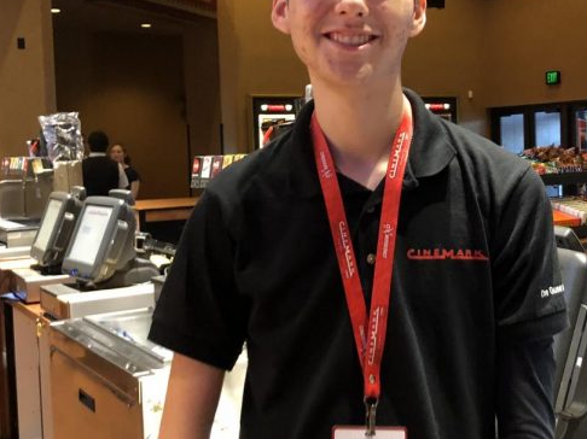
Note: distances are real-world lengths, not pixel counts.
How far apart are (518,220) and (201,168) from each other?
1913mm

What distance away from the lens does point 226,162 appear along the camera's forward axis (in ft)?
9.20

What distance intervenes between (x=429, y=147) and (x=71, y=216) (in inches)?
110

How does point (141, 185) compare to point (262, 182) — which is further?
point (141, 185)

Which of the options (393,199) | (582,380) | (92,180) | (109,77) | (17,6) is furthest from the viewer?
(109,77)

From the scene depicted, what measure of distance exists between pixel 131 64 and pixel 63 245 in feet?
33.6

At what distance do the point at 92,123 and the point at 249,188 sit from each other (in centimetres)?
1270

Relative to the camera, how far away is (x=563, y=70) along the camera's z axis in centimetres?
1103

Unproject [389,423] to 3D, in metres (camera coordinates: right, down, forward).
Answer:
(0.11, 0.23, 0.97)

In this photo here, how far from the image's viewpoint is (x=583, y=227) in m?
3.04

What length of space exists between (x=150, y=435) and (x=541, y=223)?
1.11 m

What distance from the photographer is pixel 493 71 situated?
12.2 meters

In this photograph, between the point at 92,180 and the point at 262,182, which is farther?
the point at 92,180

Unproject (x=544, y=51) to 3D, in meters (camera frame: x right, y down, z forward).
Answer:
(3.48, -2.34, 11.35)

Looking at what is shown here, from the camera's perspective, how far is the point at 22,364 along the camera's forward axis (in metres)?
3.59

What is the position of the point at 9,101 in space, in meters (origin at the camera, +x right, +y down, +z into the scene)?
(-2.83, -1.18, 8.54)

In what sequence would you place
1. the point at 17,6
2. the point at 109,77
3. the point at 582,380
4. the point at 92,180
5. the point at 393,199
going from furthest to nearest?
1. the point at 109,77
2. the point at 17,6
3. the point at 92,180
4. the point at 582,380
5. the point at 393,199

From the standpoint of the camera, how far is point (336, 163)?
3.41 feet

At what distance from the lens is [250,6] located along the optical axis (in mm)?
10310

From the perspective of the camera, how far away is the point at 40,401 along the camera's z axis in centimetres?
337

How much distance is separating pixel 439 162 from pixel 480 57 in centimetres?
1181

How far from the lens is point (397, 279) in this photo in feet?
3.19

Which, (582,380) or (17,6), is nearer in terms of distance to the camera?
(582,380)
